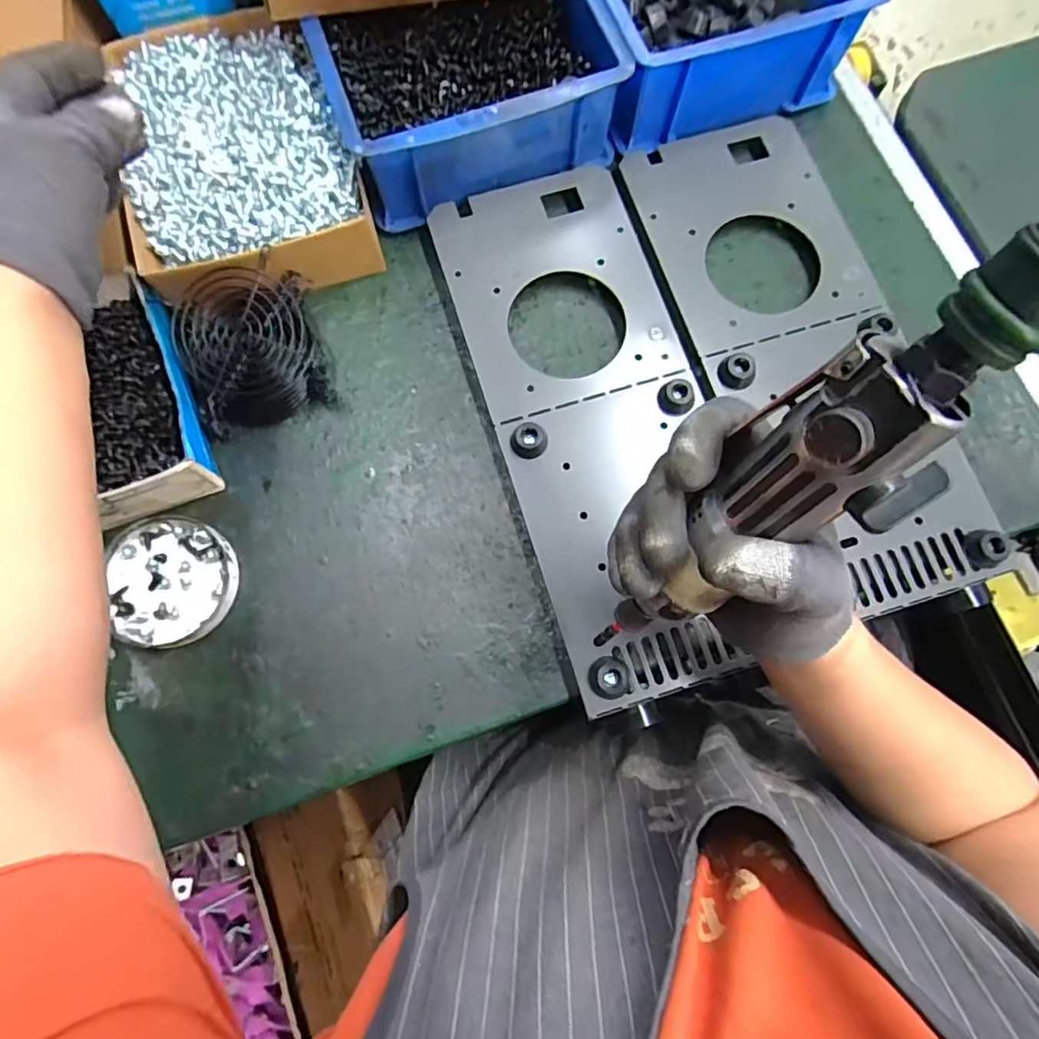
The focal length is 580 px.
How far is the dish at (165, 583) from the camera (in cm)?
39.3
